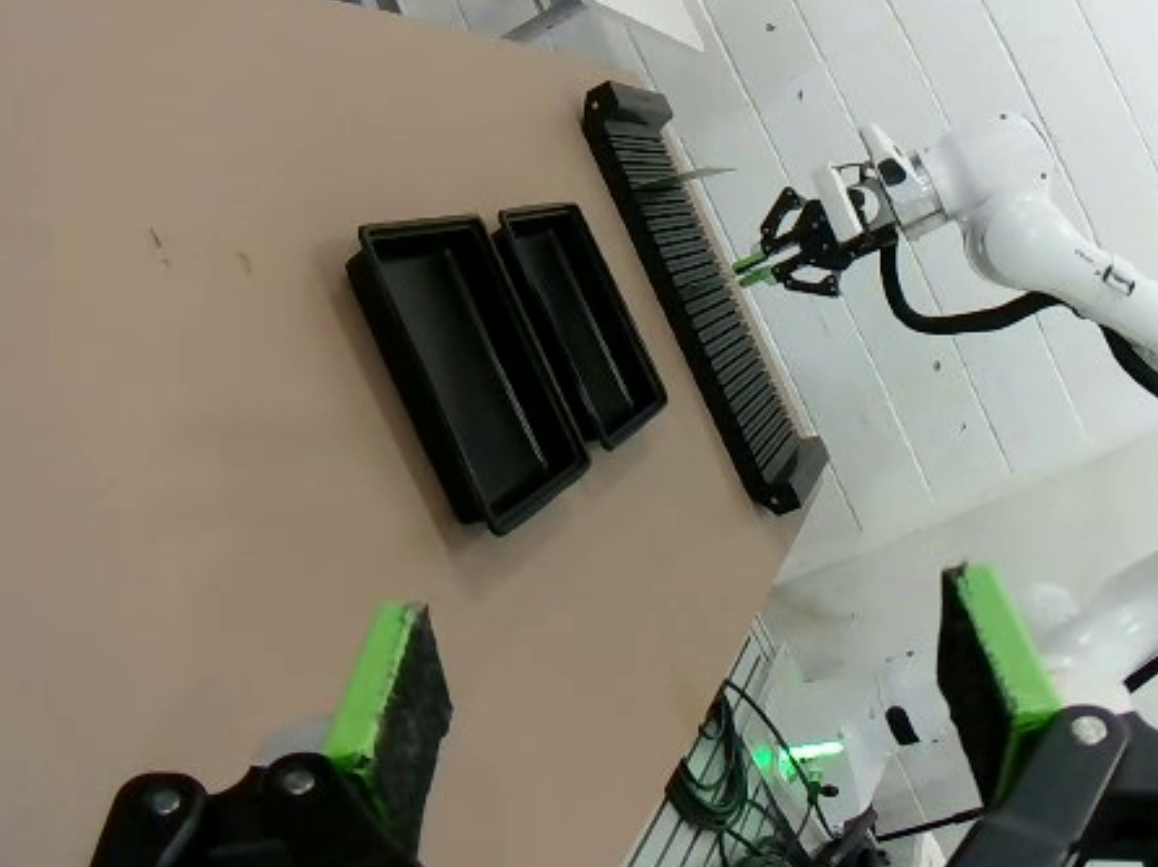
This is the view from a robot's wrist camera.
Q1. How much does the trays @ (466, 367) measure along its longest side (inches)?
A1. Roughly 7.6 inches

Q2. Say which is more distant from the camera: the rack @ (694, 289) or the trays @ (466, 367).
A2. The rack

